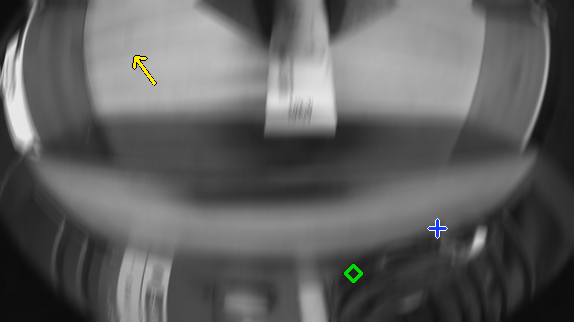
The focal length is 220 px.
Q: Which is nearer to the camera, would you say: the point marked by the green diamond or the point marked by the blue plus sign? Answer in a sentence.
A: Pretty sure it's the point marked by the blue plus sign.
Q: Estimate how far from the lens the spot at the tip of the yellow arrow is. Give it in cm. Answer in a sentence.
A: The spot at the tip of the yellow arrow sits about 16.6 centimeters away.
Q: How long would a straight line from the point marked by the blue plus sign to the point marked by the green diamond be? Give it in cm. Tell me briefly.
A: Best guess: 12.6 centimeters.
